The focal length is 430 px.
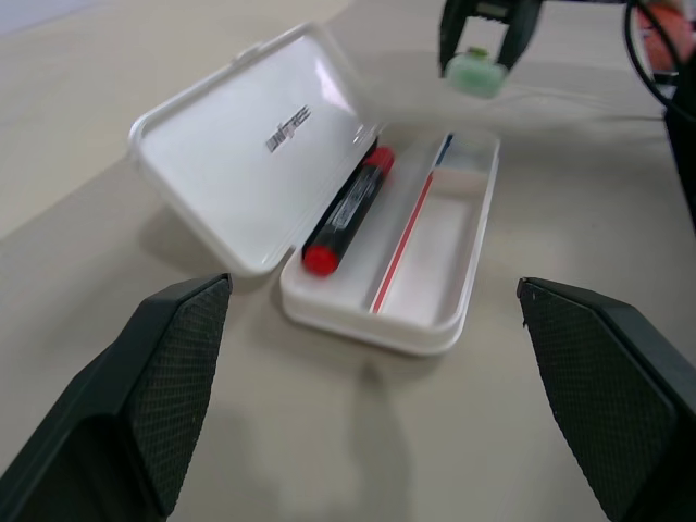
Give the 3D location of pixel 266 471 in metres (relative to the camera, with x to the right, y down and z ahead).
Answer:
(-0.029, 0.075, 0.152)

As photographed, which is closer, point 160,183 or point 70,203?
point 160,183

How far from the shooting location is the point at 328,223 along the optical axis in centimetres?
22.9

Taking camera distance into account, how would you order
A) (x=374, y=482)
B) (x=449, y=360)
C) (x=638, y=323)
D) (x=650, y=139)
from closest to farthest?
(x=638, y=323)
(x=374, y=482)
(x=449, y=360)
(x=650, y=139)

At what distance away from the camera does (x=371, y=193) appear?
0.832 ft

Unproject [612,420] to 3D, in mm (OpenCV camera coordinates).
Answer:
(43, 25, 67)

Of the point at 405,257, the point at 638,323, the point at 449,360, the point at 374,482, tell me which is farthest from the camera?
the point at 405,257

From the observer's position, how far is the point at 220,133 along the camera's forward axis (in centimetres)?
20.8

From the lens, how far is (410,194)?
0.274 meters

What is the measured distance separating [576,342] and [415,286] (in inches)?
5.50

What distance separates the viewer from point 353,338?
197 millimetres

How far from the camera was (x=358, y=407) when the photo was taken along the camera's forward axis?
172mm

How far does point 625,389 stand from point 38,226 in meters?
0.315

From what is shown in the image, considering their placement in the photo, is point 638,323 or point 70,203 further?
point 70,203

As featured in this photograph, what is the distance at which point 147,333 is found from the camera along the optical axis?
0.224 feet

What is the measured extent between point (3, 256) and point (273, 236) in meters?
0.167

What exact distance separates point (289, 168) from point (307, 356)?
10.9 centimetres

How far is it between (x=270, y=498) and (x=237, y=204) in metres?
0.126

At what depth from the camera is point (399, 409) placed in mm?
170

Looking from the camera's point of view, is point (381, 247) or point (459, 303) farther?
point (381, 247)

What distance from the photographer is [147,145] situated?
0.174 metres

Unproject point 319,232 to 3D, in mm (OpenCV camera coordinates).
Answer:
(-15, -16, 228)
